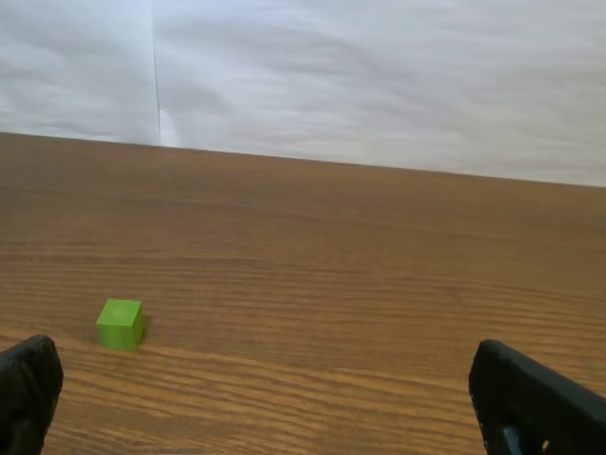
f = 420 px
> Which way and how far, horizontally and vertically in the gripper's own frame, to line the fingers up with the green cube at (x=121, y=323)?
10.7 centimeters left; 13.0 centimeters down.
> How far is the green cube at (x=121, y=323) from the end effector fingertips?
Roughly 23.5 centimeters.
